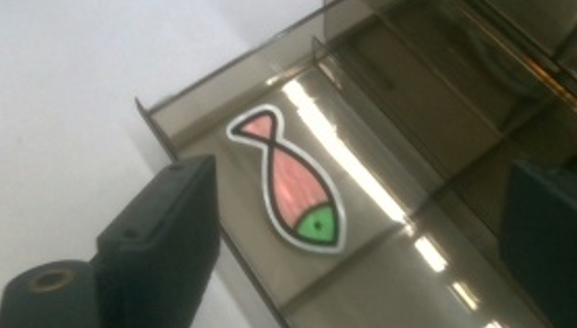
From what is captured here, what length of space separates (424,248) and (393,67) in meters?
0.073

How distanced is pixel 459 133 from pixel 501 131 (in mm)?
41

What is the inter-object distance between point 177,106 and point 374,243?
0.305 feet

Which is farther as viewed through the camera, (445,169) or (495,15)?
(445,169)

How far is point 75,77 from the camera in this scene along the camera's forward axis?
19.0 centimetres

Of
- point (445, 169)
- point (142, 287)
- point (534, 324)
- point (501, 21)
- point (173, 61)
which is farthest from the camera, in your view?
point (173, 61)

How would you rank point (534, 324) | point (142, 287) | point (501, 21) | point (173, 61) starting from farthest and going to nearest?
1. point (173, 61)
2. point (534, 324)
3. point (501, 21)
4. point (142, 287)

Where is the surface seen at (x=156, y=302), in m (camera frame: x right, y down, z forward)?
(-0.019, 0.020, 0.067)

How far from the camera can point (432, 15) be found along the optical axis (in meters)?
0.124

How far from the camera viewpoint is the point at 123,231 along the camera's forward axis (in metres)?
0.070

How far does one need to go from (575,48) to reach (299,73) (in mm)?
110

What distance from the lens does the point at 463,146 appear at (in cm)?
16.5

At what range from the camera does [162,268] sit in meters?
0.069

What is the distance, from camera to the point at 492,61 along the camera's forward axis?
4.46 inches

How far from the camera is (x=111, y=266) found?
0.218ft

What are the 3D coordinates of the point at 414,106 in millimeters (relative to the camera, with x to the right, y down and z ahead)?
(49, -22, 173)

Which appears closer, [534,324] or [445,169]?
[534,324]

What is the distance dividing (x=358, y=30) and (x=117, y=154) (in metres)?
0.107

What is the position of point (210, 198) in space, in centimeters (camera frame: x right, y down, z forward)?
(-1.5, 0.7, 9.2)

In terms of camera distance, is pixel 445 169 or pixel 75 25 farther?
pixel 75 25

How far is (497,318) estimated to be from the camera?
0.469 ft

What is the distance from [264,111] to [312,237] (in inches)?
2.11

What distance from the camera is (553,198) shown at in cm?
7.7
